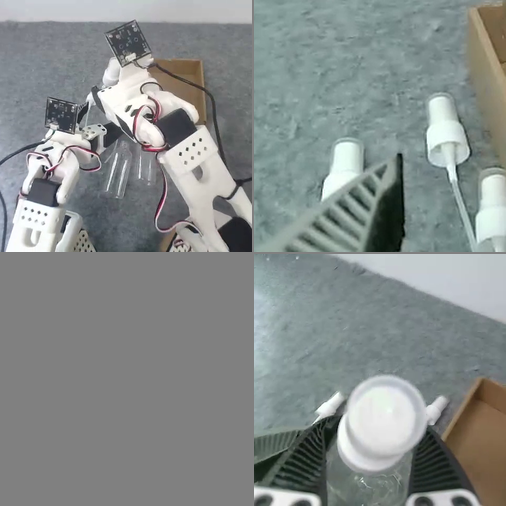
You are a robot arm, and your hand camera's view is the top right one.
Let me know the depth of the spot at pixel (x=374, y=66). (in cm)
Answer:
33.5
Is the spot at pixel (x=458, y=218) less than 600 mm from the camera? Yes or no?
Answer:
yes
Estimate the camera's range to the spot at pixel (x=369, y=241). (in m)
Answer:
0.101
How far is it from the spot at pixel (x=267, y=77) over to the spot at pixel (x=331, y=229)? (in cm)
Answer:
24.8
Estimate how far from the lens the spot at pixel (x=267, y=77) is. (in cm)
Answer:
33.9
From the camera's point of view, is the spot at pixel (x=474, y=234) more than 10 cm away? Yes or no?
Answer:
yes
